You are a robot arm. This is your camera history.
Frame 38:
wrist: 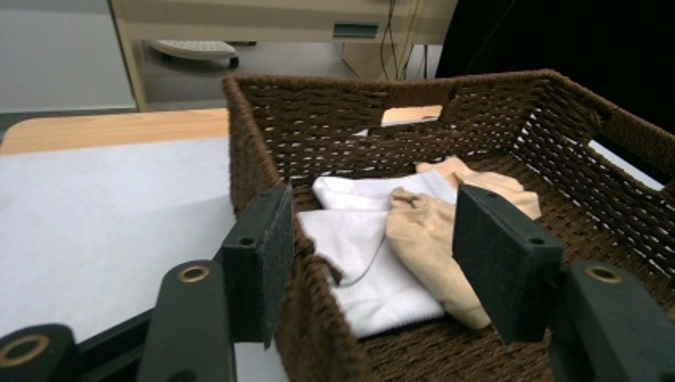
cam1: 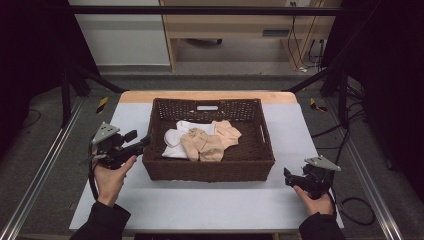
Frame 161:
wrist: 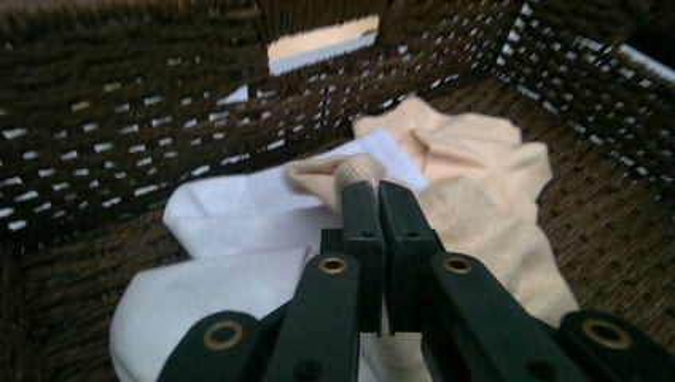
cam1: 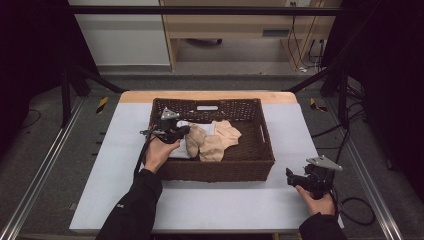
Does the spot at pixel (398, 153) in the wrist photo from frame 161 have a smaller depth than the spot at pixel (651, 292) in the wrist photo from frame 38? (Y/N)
Y
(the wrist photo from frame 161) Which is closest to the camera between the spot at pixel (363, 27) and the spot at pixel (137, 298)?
spot at pixel (137, 298)
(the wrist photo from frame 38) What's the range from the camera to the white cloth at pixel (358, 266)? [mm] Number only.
277
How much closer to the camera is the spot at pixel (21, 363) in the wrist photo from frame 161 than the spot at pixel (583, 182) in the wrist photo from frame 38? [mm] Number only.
258
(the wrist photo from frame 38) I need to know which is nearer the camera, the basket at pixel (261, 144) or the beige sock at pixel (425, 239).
basket
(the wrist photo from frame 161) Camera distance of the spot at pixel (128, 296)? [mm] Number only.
159
